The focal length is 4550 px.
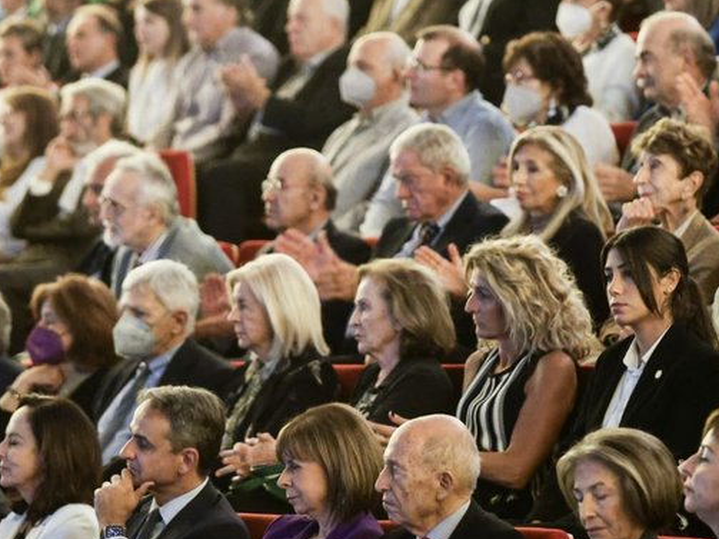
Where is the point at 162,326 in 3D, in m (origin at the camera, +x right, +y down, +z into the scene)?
(-0.47, 0.14, 10.84)

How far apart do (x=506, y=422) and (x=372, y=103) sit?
410 centimetres

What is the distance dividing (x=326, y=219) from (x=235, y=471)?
6.42 ft

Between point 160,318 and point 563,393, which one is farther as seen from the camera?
point 160,318

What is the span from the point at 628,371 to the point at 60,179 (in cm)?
542

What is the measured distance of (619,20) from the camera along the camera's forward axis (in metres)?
14.2

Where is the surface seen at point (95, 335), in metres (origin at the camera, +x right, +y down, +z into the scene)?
(-0.66, 0.16, 11.35)

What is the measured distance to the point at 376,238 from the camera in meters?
12.3

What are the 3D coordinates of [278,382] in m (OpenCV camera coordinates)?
(-0.18, 0.25, 10.21)

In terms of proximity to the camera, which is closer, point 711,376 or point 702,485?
point 702,485

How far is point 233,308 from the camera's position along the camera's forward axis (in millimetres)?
10364

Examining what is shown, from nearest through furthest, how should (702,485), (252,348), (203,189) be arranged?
(702,485) → (252,348) → (203,189)

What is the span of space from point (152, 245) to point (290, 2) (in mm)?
2873

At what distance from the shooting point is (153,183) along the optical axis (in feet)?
40.0

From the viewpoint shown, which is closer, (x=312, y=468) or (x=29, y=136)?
(x=312, y=468)

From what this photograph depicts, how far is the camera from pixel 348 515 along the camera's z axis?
8628 millimetres

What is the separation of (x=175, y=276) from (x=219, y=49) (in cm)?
408

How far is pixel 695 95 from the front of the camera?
11350mm

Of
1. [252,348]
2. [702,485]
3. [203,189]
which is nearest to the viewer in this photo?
[702,485]

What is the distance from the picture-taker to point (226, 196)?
13656 mm

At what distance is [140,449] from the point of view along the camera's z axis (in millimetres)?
9228

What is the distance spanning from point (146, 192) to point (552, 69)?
113 centimetres

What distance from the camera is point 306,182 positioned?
38.4ft
